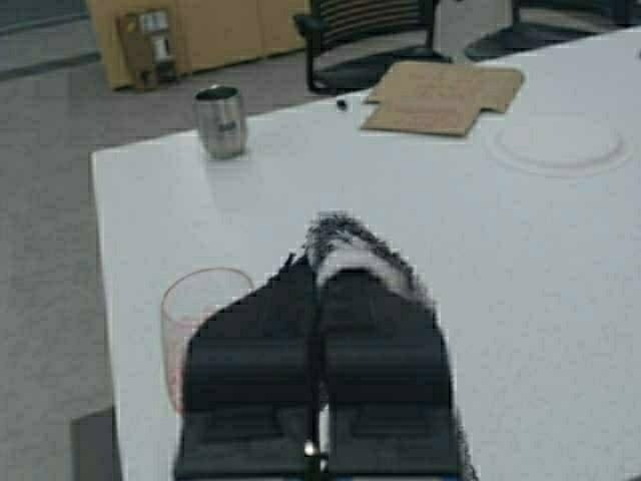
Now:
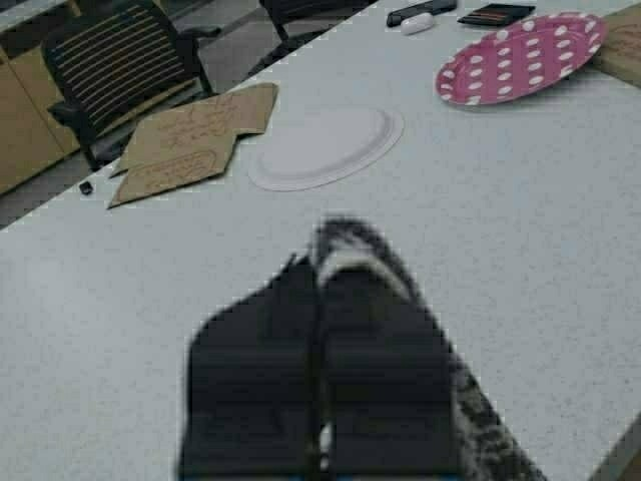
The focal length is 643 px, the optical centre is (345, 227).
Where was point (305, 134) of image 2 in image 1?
[541, 129]
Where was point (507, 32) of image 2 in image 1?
out of view
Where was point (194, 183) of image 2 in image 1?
[437, 135]
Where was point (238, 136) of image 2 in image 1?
[482, 108]
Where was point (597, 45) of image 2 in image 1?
out of view
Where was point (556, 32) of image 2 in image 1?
out of view
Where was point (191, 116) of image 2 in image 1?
[441, 76]
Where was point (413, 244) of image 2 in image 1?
[618, 249]
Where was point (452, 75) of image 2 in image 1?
out of view
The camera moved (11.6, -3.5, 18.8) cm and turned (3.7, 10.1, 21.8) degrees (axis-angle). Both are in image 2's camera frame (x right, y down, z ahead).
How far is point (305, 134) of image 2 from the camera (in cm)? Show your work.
Same point in image 1: (541, 129)
Lens distortion: small
Corrected for the turn = (541, 129) rotated by (-3.7, -10.1, -21.8) degrees = (383, 131)
Parallax in x = 383 - 305 = 78 px
Pixels from centre = 383 - 345 = 38 px
Depth = (focal length * move right - pixels from centre * move ahead) / parallax = (643 * 11.6 - 38 * 18.8) / 78 = (7458.8 - 714.4) / 78 = 6744.4 / 78 = 86.5 cm
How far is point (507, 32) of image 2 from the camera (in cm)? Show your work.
Same point in image 1: out of view, so can't triangulate
Depth by eye: about 87.1 cm
